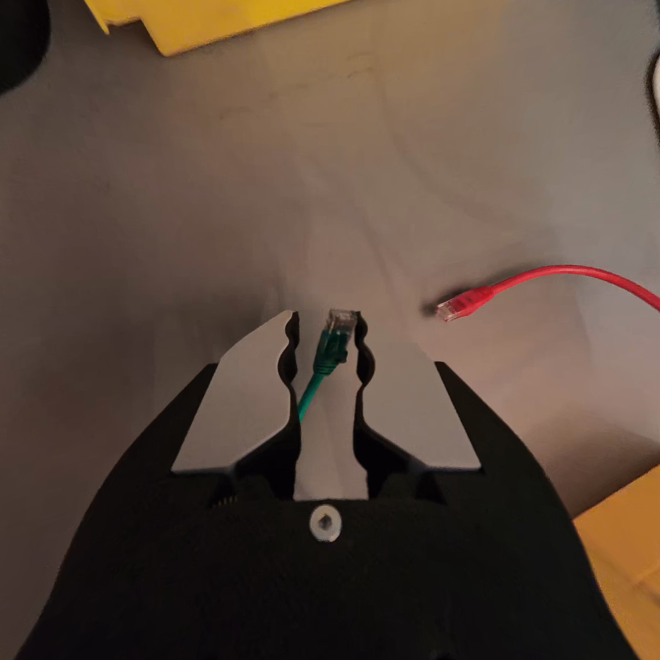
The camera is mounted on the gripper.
(1) Check: point (566, 272) nearer than 10 cm to camera? Write 1 for yes and 0 for no.
Solution: 0
(2) What depth does the camera see point (27, 494) at?
Solution: Its depth is about 15.4 cm.
(3) Find the distance between point (29, 197) and the camera.
Solution: Depth: 14.7 cm.
(4) Depth of point (647, 438) from the viewer?
Solution: About 23.2 cm from the camera.
(5) How far is point (488, 286) from me, looking through this camera?
Solution: It's about 19.7 cm away.
(6) I want to know how far point (29, 197) is from point (27, 494).
Solution: Around 16.3 cm.
(7) what is distance of point (647, 618) to the camera
Solution: 15.4 cm or so.
(8) distance camera point (545, 268)
Solution: Depth: 19.3 cm.
